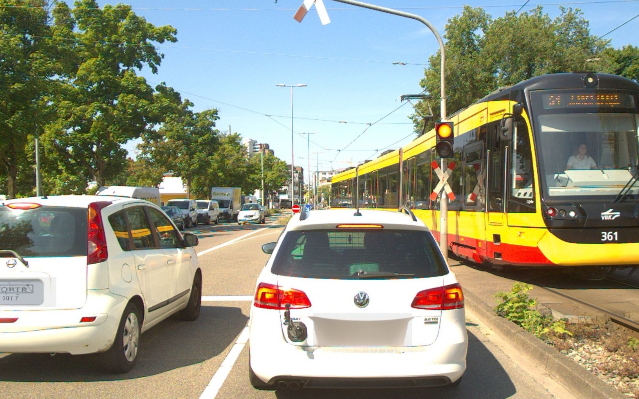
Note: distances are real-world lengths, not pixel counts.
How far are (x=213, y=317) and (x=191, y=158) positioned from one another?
4818 centimetres

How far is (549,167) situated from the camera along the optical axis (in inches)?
476

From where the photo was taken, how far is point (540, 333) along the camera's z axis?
664 cm

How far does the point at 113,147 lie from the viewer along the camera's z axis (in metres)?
33.6

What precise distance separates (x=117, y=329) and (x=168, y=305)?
1494 mm

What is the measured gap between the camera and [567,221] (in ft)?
35.3

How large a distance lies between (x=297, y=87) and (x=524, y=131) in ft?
126

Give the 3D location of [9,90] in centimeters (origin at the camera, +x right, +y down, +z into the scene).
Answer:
(-1125, -379, 2354)

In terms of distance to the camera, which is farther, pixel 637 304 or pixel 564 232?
pixel 564 232

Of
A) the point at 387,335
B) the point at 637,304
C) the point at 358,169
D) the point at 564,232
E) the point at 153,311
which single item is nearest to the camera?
the point at 387,335

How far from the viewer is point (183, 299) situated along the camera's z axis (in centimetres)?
765

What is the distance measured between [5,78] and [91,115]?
6.66m

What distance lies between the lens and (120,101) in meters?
34.7

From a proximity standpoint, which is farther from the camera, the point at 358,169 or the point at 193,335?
the point at 358,169

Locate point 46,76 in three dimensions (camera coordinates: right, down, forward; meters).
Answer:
(-10.90, -4.71, 25.79)

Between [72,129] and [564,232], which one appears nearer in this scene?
[564,232]

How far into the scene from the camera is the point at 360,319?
174 inches

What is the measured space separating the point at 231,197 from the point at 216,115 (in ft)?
24.8

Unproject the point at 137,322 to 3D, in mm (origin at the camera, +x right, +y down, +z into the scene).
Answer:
(-1659, 1068, 5843)

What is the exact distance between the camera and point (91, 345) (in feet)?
17.4

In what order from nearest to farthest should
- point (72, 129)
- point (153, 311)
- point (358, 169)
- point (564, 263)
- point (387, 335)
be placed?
point (387, 335)
point (153, 311)
point (564, 263)
point (358, 169)
point (72, 129)

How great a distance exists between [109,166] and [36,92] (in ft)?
38.1

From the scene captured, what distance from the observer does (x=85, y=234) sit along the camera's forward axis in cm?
549
